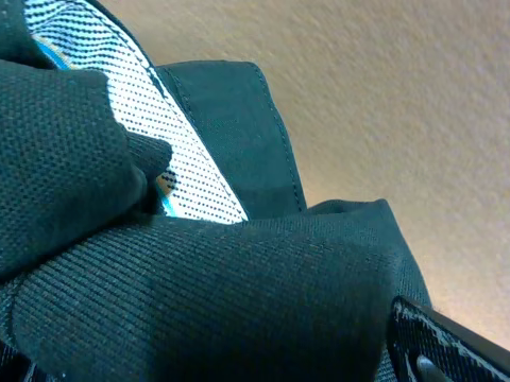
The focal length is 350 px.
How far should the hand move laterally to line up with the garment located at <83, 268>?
Left: 26 mm.
